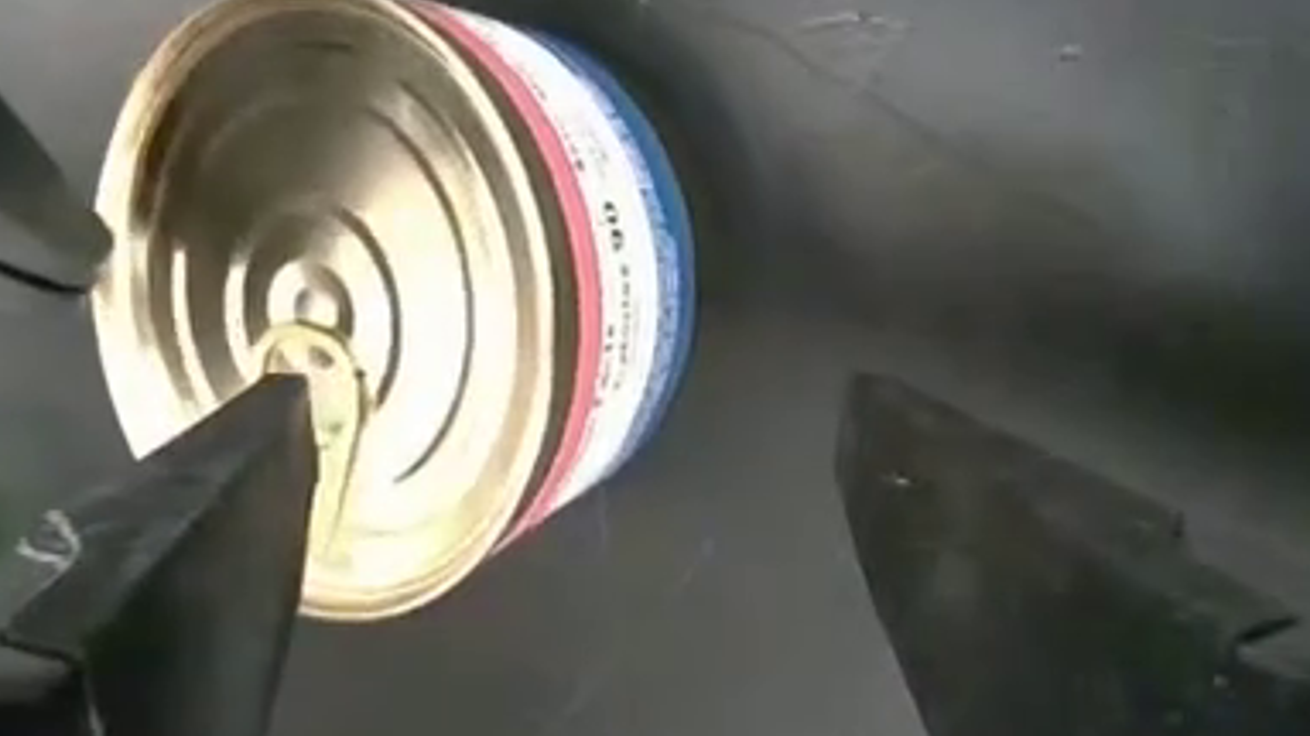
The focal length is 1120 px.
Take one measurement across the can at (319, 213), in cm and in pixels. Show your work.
Physical size ≈ 8.5 cm
Edge pixels: (156, 60), (600, 477)
Size in pixels = √((600 − 156)² + (477 − 60)²) = 609 px
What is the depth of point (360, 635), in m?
0.215
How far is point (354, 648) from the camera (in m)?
0.217
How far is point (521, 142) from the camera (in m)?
0.134
